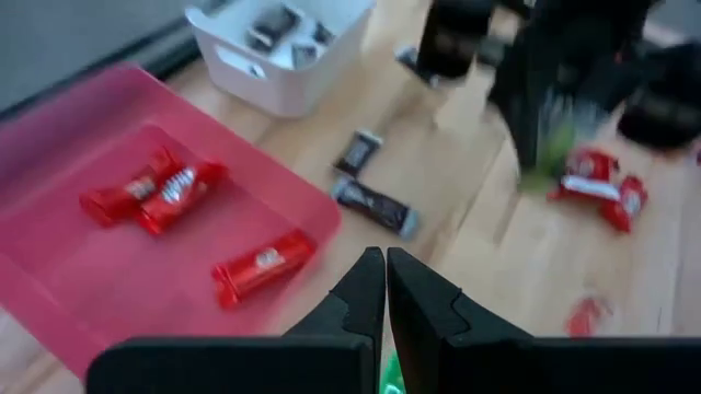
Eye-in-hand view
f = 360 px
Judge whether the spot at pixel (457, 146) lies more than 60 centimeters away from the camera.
No.
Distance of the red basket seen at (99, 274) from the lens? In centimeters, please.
Looks like 28.6 centimeters.
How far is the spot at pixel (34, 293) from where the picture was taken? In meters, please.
Its depth is about 0.267 meters.
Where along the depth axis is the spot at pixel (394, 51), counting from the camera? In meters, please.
That's 0.491 meters.
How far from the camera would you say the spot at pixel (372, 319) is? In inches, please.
About 2.5 inches.
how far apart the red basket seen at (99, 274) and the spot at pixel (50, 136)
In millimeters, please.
Close to 126 millimeters.
